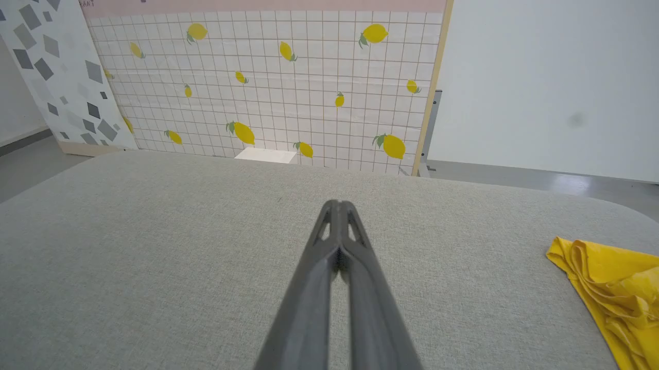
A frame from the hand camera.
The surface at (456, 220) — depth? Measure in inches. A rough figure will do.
About 13 inches

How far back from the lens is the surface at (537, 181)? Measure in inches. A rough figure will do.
About 42 inches

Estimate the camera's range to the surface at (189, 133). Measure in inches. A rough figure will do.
About 43 inches

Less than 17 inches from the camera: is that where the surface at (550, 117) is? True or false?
False

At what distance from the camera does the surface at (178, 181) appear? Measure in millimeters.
About 416 millimeters

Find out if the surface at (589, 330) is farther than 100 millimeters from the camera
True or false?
True

